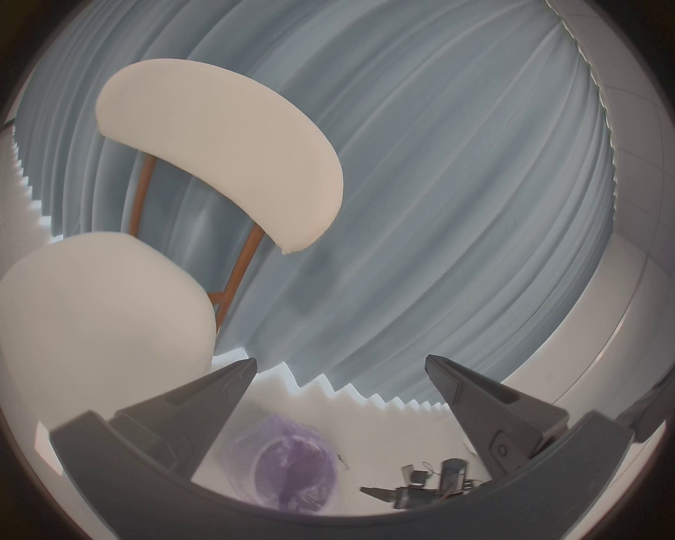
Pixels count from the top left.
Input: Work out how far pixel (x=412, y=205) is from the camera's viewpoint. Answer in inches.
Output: About 15.6 inches from the camera.
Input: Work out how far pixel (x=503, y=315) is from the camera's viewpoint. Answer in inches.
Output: About 28.8 inches from the camera.
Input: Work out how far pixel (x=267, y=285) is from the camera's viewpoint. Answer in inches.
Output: About 19.0 inches from the camera.
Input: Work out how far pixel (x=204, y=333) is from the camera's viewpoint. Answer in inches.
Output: About 10.2 inches from the camera.
